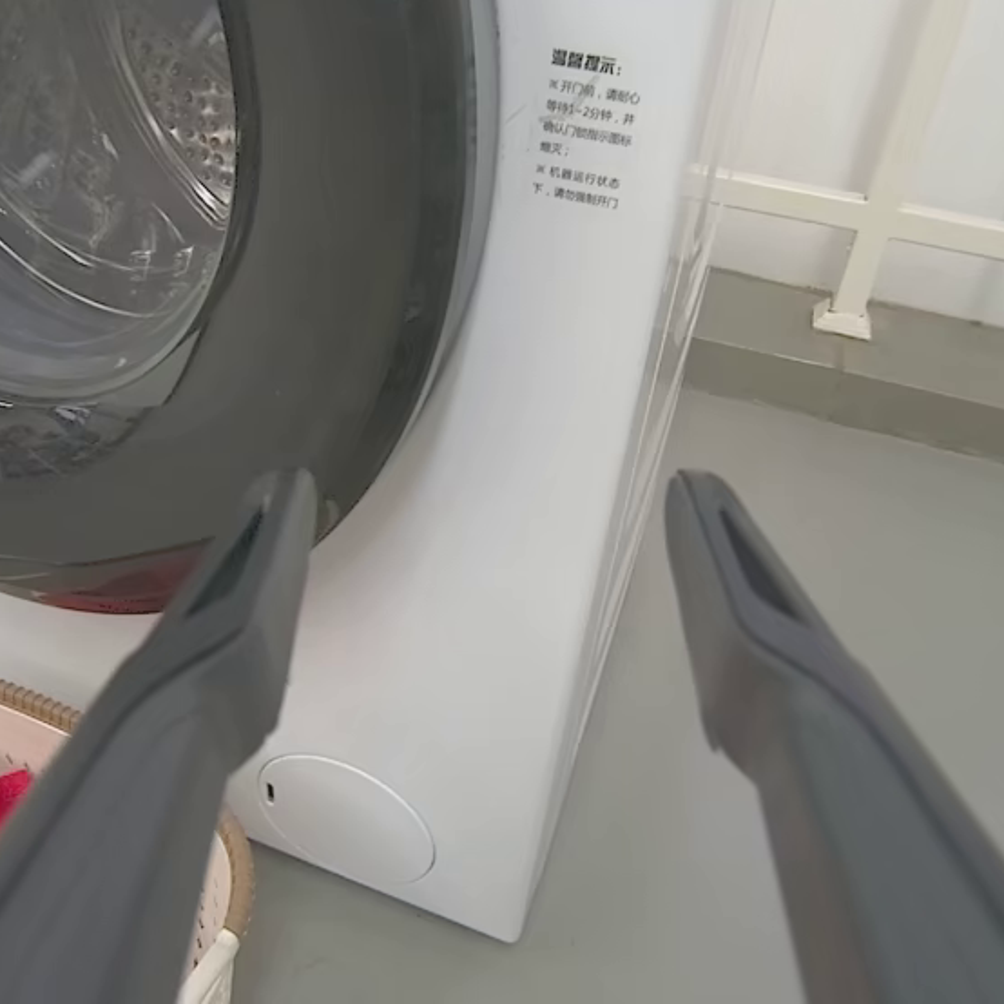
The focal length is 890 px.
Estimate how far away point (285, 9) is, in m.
0.268
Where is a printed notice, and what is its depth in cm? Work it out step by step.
Position in the image: (586, 131)
Endpoints: (578, 210), (597, 55)
Size in pixels = sqrt((597 - 578)^2 + (210 - 55)^2) = 156 px
True size: about 4.6 cm
Distance from the camera = focal length * true size / size in pixels = 890 * 4.6 / 156 = 26.2 cm
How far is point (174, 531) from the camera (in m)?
0.390
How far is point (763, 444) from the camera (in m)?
1.047
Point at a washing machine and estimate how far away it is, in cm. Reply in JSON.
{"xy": [144, 46], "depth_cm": 36.4}
